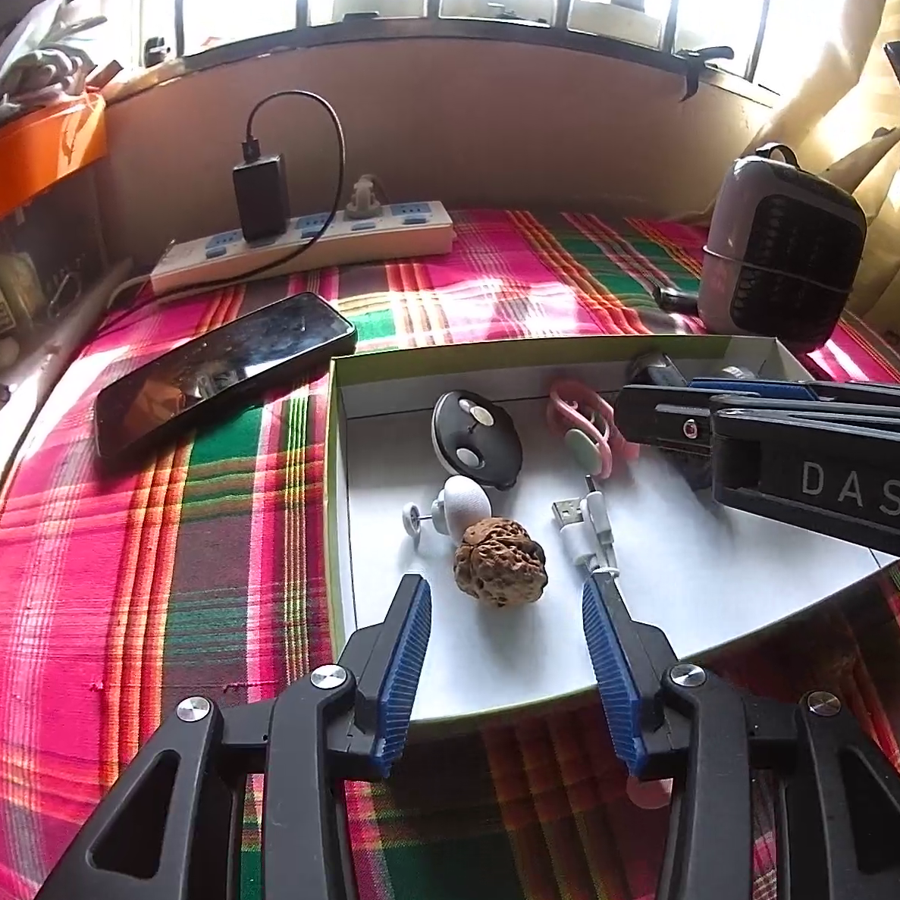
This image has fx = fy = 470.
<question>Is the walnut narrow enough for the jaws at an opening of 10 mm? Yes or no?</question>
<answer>no</answer>
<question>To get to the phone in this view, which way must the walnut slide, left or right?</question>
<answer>left</answer>
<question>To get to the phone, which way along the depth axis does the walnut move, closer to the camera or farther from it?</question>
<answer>farther</answer>
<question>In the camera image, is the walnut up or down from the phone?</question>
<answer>down</answer>
